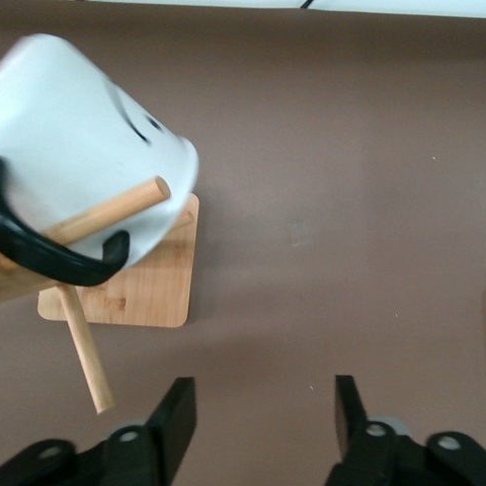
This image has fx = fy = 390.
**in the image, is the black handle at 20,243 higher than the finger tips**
Yes.

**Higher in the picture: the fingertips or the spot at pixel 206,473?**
The fingertips.

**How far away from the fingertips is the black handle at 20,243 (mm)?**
110 millimetres.

